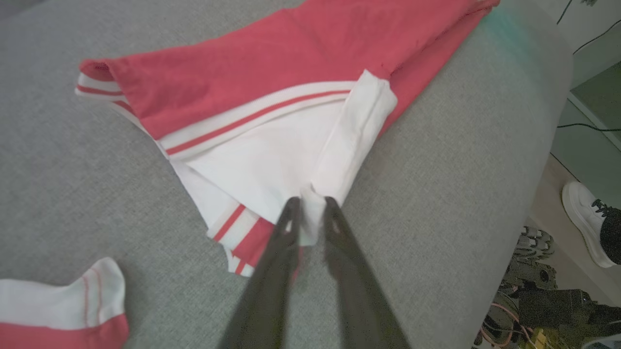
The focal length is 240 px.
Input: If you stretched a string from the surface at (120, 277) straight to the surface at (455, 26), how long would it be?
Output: roughly 38.5 cm
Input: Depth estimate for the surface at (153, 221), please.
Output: roughly 14.6 cm
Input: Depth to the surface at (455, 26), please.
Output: roughly 26.3 cm
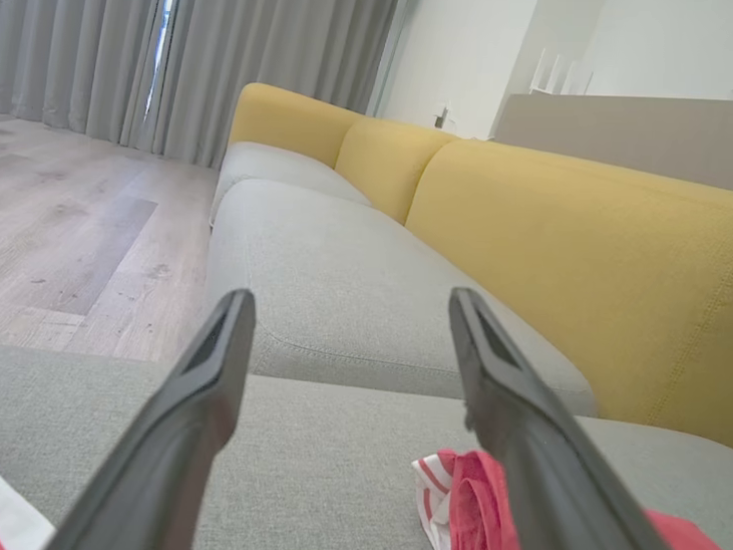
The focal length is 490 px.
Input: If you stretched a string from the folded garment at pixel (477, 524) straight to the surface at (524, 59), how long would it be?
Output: roughly 193.4 cm
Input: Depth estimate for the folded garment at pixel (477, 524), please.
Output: roughly 25.6 cm
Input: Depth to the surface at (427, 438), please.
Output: roughly 39.5 cm
